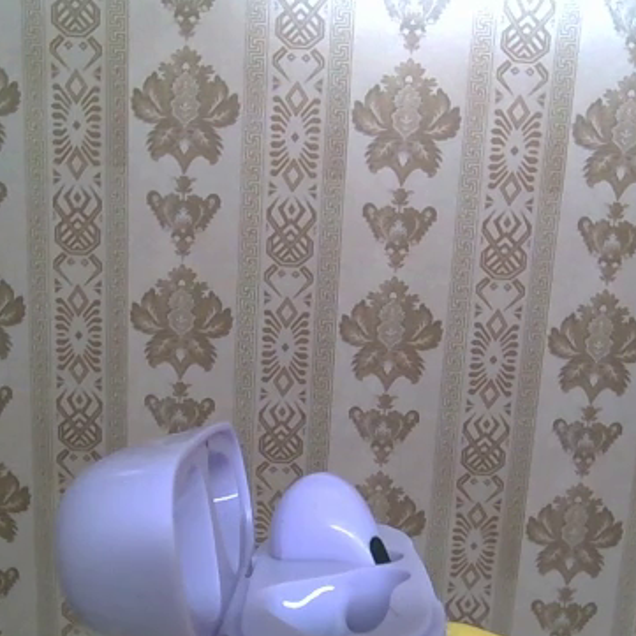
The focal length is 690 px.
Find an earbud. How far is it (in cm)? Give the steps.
Position in the image: (321, 518)
Opposite edges: (275, 514), (374, 521)
Size in the image = √((374 - 275)² + (521 - 514)²) = 99 px
Actual size ≈ 1.2 cm
Distance = focal length × actual size / size in the image = 690 × 1.2 / 99 = 8.4 cm
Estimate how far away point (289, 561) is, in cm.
8.0
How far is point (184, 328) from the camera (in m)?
0.466
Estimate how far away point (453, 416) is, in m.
0.475
